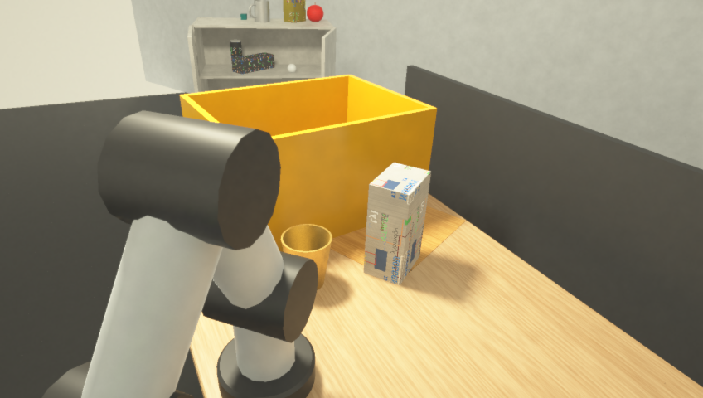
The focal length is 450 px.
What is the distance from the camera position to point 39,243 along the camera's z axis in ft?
7.814

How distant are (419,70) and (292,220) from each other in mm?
648

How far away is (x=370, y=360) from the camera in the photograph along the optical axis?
1.953 ft

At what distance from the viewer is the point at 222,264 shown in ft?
1.252

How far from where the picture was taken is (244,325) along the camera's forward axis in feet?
1.531

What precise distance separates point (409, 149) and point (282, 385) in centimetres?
50.3

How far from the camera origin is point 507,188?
1.009 meters

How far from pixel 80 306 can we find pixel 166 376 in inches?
77.49

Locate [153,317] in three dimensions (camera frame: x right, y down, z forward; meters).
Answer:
(-0.146, 0.088, 0.329)

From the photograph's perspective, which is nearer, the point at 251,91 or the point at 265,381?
the point at 265,381

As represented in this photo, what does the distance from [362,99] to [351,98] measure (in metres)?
0.045

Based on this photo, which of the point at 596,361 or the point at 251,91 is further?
the point at 251,91

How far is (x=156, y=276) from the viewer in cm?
32.2

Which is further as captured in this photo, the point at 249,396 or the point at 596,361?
the point at 596,361

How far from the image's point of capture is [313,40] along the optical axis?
2313mm

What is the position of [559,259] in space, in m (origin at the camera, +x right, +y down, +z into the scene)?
(0.430, 0.124, 0.921)

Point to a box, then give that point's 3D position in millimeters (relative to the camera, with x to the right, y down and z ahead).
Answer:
[395,221], at (68, 35, 681)

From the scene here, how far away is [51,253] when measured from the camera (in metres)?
2.310
